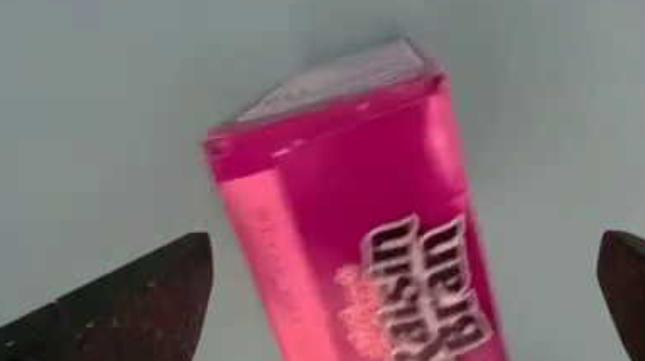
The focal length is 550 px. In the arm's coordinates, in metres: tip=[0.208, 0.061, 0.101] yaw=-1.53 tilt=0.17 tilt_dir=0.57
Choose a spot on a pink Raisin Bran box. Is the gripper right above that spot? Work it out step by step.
Pink Raisin Bran box: pixel (370, 324)
Spot straight below the gripper: (422, 266)
Gap right in the image: about -0.009 m
Gap up in the image: about -0.008 m
Image right, in the arm's axes = (cos(yaw), sin(yaw)) = (cos(-1.53), sin(-1.53)) = (0.041, -0.999)
Image up, in the arm's axes = (-sin(yaw), cos(yaw)) = (0.999, 0.041)
Move = gap right * image right + gap up * image up = -0.009 * (0.041, -0.999) + (-0.008) * (0.999, 0.041) = (-0.008, 0.009) m
Target = tip + move = (0.208, 0.061) + (-0.008, 0.009) = (0.200, 0.070) m
Length of the move = sqrt((-0.008)^2 + 0.009^2) = 0.012 m
Lined up (within 0.02 m)? 0.012 < 0.02, so yes
